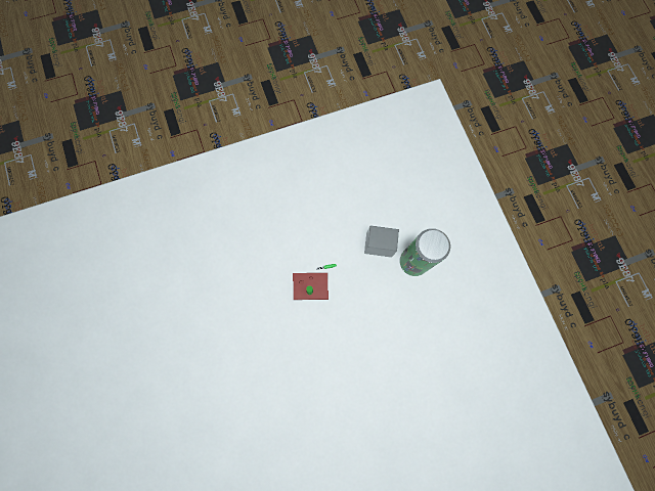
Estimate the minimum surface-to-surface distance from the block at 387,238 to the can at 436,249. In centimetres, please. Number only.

1.4

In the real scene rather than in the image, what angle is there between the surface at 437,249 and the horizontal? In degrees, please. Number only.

0

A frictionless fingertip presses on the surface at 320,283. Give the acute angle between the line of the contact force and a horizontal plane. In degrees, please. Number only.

90

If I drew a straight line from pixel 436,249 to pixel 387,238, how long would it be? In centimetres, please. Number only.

10.6

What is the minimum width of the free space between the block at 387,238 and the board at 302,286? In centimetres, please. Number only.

7.4

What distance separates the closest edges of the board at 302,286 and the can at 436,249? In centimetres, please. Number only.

12.9

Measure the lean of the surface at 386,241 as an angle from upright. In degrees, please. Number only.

90

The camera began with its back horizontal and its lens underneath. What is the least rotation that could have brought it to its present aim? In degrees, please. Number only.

13

